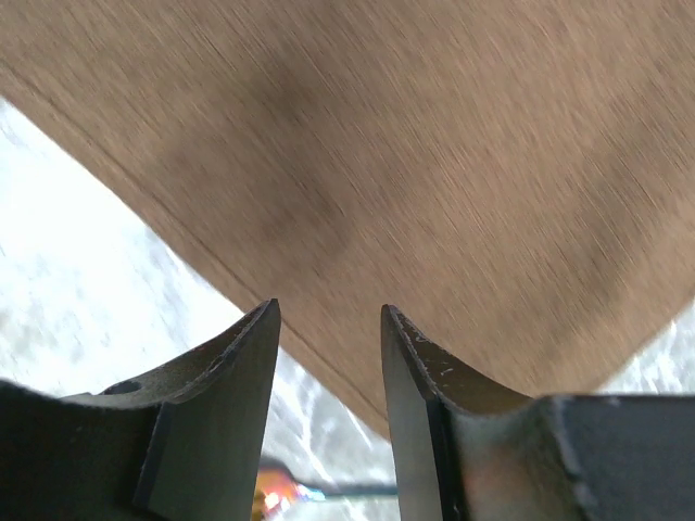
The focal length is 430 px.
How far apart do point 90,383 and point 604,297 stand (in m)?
0.263

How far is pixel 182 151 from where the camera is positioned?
157 mm

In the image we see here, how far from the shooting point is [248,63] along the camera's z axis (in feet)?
0.498

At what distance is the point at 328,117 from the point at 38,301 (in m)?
0.134

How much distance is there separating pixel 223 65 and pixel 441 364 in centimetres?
12.7

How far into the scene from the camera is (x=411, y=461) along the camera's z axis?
8.1 centimetres

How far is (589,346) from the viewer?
0.817ft

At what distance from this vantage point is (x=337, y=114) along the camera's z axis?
0.166m

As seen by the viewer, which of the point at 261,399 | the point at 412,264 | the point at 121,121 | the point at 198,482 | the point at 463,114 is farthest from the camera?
the point at 412,264

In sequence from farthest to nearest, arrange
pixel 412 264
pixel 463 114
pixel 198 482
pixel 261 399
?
pixel 412 264
pixel 463 114
pixel 261 399
pixel 198 482

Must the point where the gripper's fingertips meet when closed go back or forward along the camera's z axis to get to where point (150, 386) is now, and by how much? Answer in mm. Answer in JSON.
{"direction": "back", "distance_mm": 74}

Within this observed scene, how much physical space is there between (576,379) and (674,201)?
4.51 inches

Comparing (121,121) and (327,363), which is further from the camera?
(327,363)

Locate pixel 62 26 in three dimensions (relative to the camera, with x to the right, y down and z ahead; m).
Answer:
(-0.091, -0.076, 0.135)

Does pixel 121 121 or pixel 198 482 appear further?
pixel 121 121

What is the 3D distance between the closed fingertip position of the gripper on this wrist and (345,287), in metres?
0.046

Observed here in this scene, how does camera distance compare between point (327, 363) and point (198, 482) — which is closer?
point (198, 482)

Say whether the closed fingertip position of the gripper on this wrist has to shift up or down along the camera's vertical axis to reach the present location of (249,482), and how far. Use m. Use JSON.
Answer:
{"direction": "down", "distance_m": 0.038}

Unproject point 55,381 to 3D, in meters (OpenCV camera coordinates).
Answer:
(-0.122, 0.050, 0.177)

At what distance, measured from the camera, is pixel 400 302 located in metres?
0.204

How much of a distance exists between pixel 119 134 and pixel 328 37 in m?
0.083

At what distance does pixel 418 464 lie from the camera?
0.072m

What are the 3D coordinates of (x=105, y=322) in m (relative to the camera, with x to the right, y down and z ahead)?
(-0.099, 0.025, 0.173)

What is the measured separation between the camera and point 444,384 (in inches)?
3.14

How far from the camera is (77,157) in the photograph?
0.490 ft

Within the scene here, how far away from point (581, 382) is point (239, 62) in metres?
0.257

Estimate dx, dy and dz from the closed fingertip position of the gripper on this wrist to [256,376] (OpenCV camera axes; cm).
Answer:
(-1.8, 1.3, -3.5)
